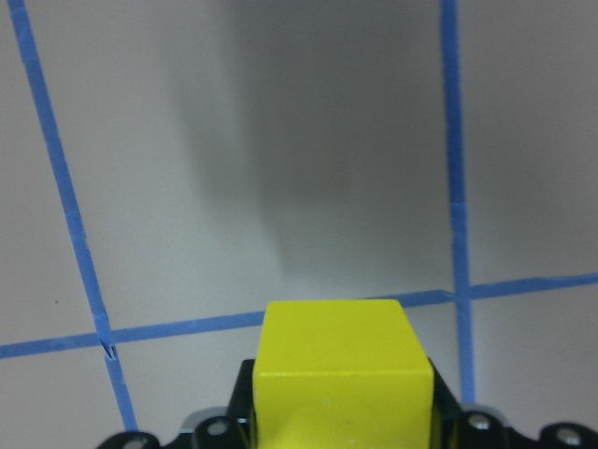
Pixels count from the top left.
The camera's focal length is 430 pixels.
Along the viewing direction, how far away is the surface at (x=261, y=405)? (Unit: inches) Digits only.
4.8
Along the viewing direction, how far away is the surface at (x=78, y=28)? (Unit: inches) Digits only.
9.8
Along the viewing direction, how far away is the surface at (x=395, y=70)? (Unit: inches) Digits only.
9.8
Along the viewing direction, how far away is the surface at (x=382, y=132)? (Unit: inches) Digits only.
10.2
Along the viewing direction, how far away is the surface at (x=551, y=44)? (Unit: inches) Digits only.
9.6
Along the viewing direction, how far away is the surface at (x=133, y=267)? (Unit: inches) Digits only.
11.1
